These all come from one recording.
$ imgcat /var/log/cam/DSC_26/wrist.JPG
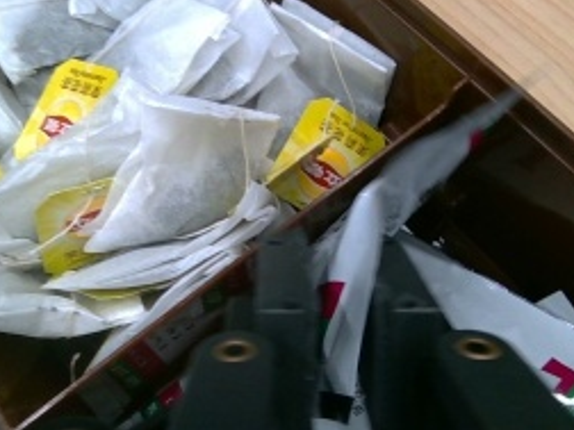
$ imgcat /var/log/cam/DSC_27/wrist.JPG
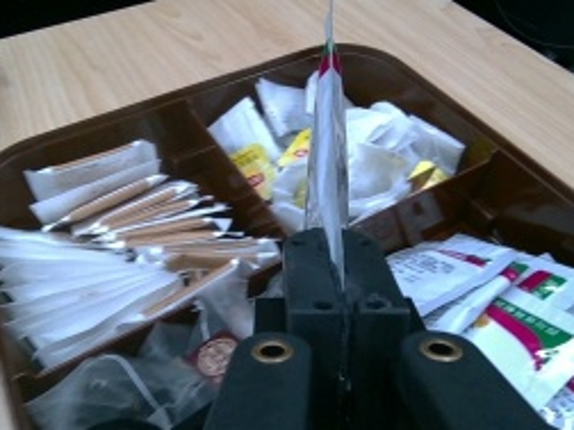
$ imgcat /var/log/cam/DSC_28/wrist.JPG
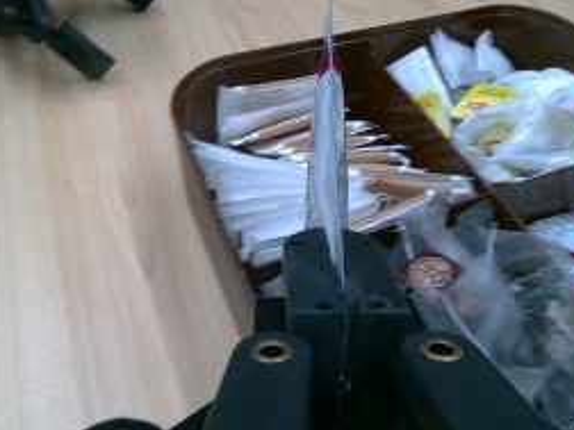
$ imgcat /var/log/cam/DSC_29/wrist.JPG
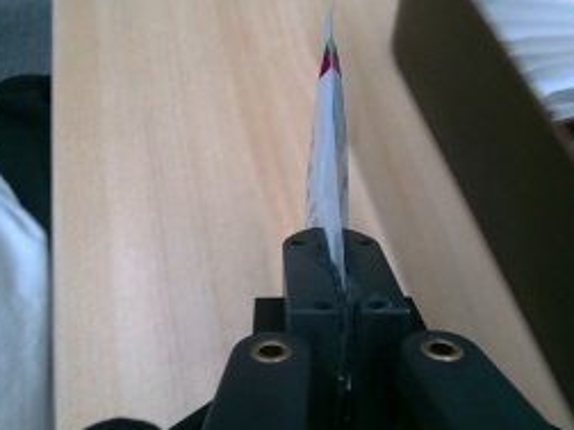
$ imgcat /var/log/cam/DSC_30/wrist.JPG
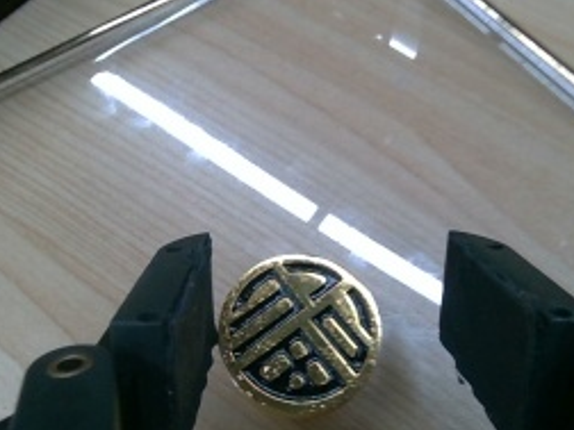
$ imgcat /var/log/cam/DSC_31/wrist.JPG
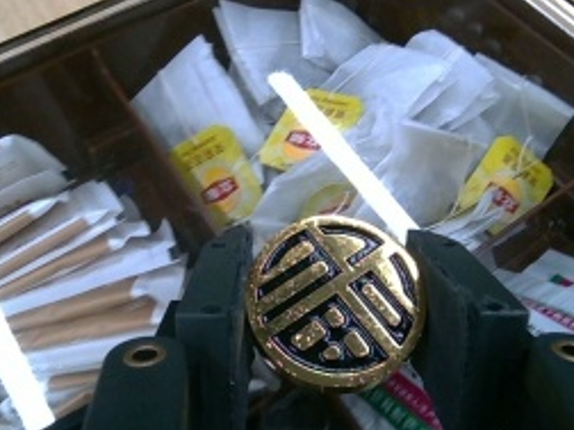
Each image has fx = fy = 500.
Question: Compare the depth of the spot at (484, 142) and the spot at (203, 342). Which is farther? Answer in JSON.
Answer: {"value": "spot at (484, 142)"}

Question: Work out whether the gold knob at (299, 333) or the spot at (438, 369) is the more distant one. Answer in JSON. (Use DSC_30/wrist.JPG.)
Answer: {"value": "spot at (438, 369)"}

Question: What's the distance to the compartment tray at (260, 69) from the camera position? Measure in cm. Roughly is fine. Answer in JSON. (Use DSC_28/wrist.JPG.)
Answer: {"value_cm": 28}

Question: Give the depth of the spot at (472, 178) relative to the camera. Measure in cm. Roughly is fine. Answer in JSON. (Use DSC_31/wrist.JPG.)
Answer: {"value_cm": 17}

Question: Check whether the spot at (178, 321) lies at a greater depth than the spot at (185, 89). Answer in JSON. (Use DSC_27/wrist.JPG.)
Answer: {"value": false}

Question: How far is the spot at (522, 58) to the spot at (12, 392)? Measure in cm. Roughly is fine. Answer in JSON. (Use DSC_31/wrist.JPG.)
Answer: {"value_cm": 18}

